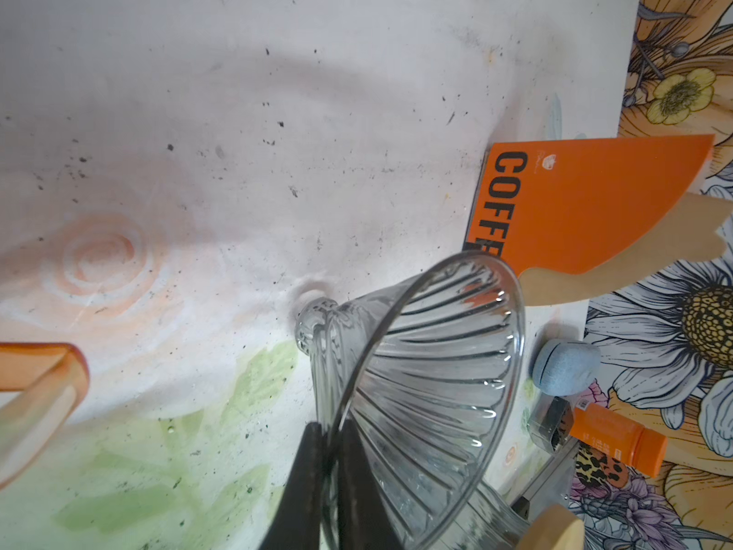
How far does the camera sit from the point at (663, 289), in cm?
Depth: 50.2 cm.
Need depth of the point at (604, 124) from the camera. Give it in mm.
The point at (604, 124) sits about 410 mm away.
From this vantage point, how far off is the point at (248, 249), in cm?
It's 14.6 cm away.
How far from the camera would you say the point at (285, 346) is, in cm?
Estimated at 17.0 cm.
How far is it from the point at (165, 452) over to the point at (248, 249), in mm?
It comes to 98 mm.
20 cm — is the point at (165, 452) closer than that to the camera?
Yep.
